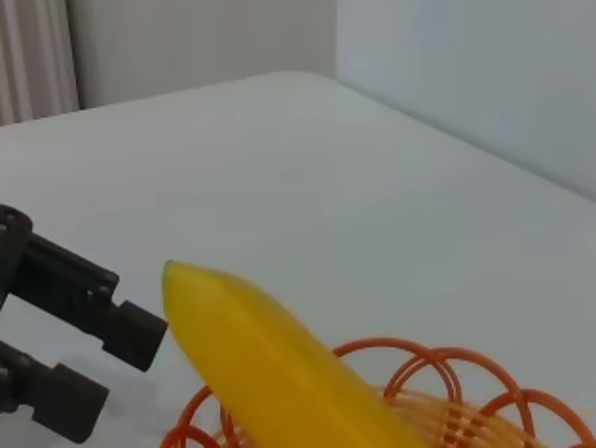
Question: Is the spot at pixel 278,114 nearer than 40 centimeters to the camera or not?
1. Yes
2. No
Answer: 2

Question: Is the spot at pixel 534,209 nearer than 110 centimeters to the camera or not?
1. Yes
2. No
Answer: 1

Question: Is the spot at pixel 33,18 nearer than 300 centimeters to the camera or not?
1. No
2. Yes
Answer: 2

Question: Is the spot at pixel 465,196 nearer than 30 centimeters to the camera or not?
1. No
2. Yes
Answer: 1

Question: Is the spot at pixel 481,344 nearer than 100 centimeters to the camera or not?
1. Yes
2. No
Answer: 1

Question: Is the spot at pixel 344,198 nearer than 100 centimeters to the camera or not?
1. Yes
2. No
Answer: 1

